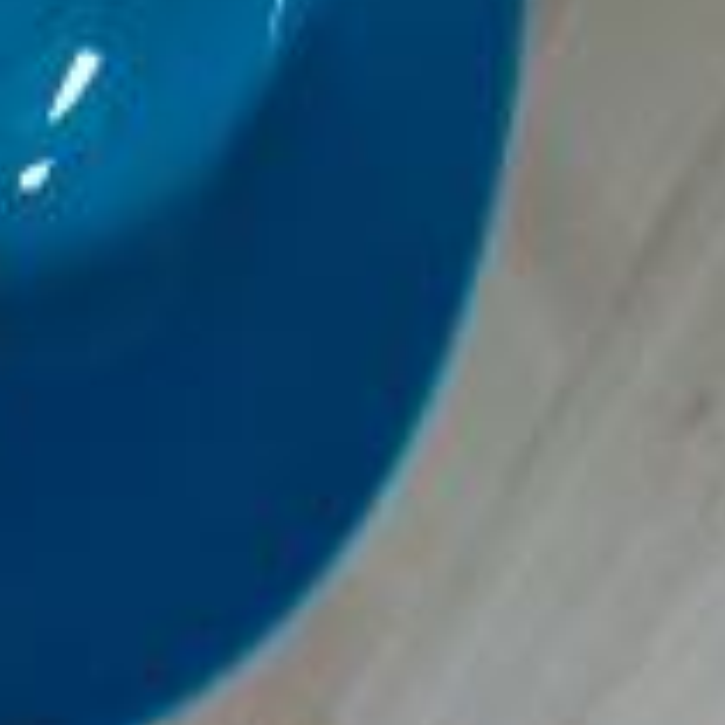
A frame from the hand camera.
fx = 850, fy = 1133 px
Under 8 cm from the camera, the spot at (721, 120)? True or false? False.
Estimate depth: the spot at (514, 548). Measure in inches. ~6.9 in.
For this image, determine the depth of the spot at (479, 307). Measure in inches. ~5.9 in.
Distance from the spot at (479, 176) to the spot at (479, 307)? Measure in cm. ~5.7 cm.
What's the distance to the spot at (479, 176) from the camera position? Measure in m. ~0.095 m.
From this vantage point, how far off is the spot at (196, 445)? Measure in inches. ~4.7 in.
